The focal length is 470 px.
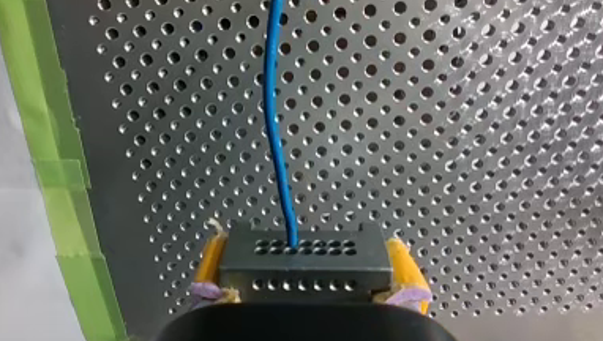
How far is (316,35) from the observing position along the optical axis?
13.23 inches

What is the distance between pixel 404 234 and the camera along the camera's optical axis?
1.322 feet

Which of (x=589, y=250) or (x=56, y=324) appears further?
(x=56, y=324)

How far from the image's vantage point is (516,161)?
37.3 cm

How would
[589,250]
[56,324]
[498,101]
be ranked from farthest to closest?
1. [56,324]
2. [589,250]
3. [498,101]

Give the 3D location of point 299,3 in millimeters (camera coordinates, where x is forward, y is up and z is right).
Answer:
(328, 113, -2)

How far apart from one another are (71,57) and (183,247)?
175 mm

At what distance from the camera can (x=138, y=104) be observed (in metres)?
0.361

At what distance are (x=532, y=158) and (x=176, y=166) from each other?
283 millimetres

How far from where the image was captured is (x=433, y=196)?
0.388 meters

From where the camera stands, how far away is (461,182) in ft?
1.251

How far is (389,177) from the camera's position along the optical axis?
38.1 cm

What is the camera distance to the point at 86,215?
404 millimetres

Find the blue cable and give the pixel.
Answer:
[275, 122]

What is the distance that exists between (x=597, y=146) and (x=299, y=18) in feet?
0.811

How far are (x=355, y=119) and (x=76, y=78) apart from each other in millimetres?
210

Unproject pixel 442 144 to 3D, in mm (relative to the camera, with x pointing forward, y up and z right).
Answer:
(368, 20, 109)

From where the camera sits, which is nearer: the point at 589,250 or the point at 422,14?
the point at 422,14
